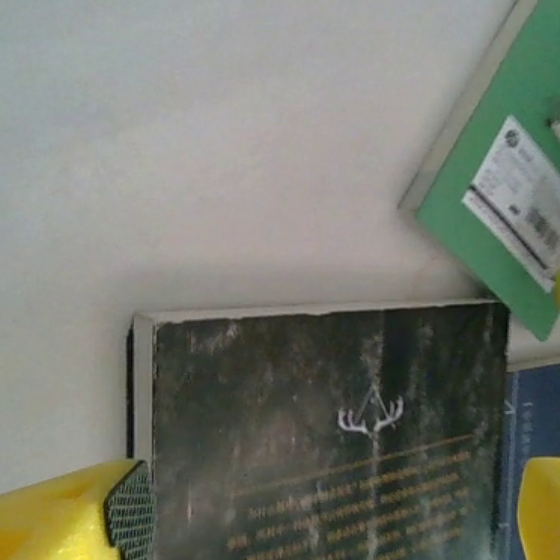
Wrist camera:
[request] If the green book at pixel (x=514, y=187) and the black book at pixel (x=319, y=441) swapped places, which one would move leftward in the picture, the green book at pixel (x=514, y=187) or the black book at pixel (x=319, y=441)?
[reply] The green book
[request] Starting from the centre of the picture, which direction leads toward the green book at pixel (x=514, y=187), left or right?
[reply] Right
